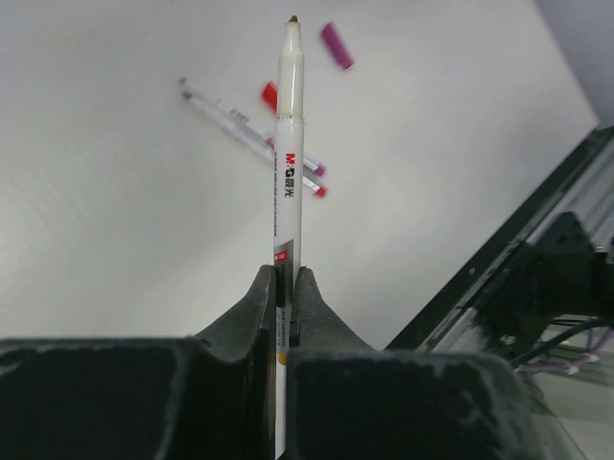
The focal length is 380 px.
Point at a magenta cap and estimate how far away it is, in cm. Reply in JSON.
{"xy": [331, 37], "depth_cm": 33.5}
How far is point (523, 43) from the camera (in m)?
0.461
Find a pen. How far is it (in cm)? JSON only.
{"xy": [289, 125], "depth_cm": 12.2}
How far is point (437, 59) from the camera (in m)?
0.397
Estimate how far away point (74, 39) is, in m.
0.258
